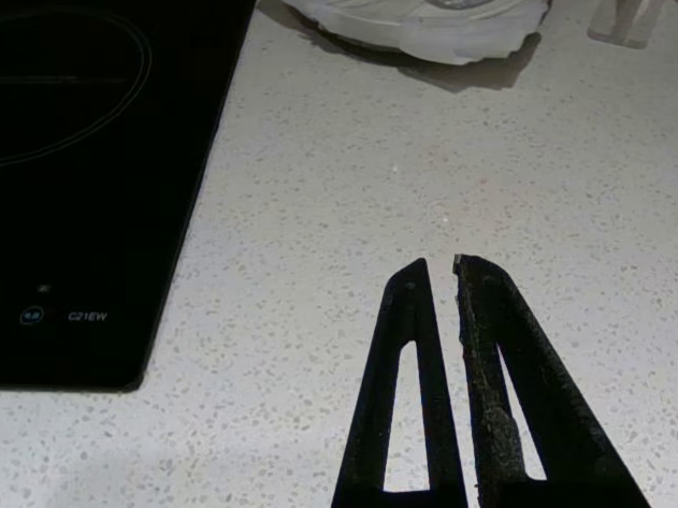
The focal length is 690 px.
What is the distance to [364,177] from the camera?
0.430 meters

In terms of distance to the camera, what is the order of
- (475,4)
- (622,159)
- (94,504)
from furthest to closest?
1. (475,4)
2. (622,159)
3. (94,504)

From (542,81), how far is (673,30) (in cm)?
11.7

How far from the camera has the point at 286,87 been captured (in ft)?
1.627

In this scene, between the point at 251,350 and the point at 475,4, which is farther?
the point at 475,4

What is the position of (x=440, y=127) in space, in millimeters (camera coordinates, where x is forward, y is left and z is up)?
(454, -67, 82)

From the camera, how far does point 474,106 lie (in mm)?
464

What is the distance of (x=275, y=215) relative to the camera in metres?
0.417

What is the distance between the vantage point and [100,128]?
480 millimetres

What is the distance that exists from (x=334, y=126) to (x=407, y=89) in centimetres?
6.0

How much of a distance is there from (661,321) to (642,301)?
15 mm

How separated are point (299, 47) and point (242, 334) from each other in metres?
0.254

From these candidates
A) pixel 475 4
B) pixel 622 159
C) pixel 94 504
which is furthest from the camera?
pixel 475 4

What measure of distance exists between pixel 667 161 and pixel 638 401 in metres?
0.174

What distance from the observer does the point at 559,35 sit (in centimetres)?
50.7

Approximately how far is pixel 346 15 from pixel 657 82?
21.9 centimetres

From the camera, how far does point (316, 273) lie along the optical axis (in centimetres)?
38.5

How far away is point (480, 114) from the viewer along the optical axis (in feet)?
1.503

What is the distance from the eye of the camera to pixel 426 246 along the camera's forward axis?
389 mm

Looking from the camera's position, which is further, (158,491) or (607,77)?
(607,77)

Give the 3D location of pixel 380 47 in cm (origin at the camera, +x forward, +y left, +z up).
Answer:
(49.3, -3.1, 14.4)

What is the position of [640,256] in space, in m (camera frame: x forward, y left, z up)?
(0.370, -0.167, -0.001)
